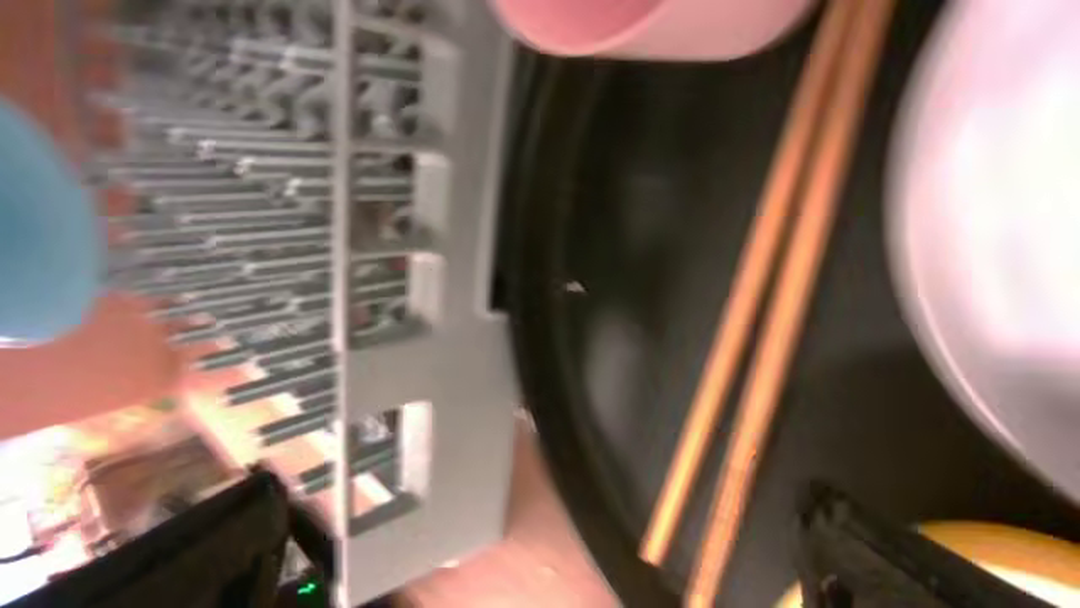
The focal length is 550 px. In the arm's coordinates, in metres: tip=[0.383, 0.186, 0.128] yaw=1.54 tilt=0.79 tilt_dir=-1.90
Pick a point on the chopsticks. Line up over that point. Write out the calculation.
Chopsticks: pixel (778, 325)
Going straight down, the gripper lands at: (803, 346)
Gap right in the picture ~ -0.007 m
Gap up in the picture ~ 0.007 m
Picture right, in the arm's axes = (cos(yaw), sin(yaw)) = (cos(1.54), sin(1.54)) = (0.031, 1.000)
Picture up, in the arm's axes = (-sin(yaw), cos(yaw)) = (-1.000, 0.031)
Move = gap right * picture right + gap up * picture up = -0.007 * (0.031, 1.000) + 0.007 * (-1.000, 0.031) = (-0.007, -0.007) m
New position = tip + move = (0.383, 0.186) + (-0.007, -0.007) = (0.376, 0.179) m
Length of the move = sqrt((-0.007)**2 + (-0.007)**2) = 0.010 m
Lined up already (within 0.02 m)? 0.010 < 0.02, so yes
